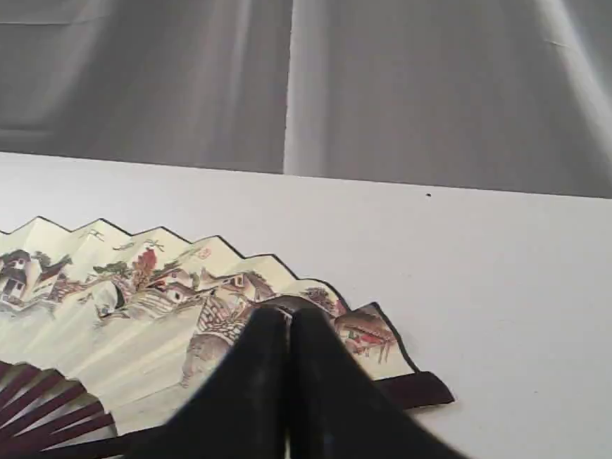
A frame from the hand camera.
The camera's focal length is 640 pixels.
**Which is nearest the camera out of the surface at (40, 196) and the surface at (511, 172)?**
surface at (40, 196)

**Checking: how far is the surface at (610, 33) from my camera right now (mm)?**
1071

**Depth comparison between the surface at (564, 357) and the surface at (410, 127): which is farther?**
surface at (410, 127)

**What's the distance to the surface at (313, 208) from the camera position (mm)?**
642

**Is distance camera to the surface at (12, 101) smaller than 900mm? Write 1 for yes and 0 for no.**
0

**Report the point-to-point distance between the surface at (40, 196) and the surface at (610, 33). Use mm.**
935

